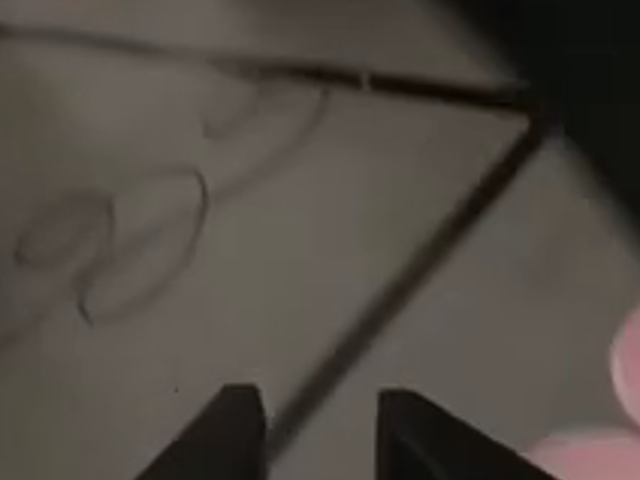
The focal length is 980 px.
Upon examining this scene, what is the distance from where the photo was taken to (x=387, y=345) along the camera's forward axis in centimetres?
178.0

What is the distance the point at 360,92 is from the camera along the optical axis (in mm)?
2416

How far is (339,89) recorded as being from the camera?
2.468 meters

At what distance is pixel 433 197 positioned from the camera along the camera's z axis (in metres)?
2.022

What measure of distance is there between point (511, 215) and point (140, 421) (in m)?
0.820

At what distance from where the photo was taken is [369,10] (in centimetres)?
267.4

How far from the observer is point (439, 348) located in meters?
1.728

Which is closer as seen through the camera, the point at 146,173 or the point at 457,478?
the point at 457,478

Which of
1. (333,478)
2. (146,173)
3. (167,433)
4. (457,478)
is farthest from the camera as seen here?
(146,173)

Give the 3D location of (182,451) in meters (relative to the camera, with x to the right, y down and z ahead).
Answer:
(-0.012, 0.019, 0.086)

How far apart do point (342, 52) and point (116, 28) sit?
1.107 meters

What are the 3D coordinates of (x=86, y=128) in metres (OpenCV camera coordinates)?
(-0.707, -0.334, 2.899)

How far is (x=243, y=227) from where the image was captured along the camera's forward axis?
222.0 cm

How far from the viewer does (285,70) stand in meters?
2.650

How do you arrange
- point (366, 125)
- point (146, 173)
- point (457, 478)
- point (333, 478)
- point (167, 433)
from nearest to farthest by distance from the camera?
1. point (457, 478)
2. point (333, 478)
3. point (167, 433)
4. point (366, 125)
5. point (146, 173)

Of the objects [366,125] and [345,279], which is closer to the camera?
[345,279]

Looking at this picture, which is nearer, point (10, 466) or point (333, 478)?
point (333, 478)

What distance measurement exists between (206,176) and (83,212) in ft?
1.231

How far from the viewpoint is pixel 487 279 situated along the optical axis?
1802mm

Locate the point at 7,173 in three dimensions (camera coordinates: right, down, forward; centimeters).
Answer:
(-96.0, -20.3, 293.0)

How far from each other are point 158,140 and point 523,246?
1211 millimetres

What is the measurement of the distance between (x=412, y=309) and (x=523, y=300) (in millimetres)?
208

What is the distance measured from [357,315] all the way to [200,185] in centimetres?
72.1
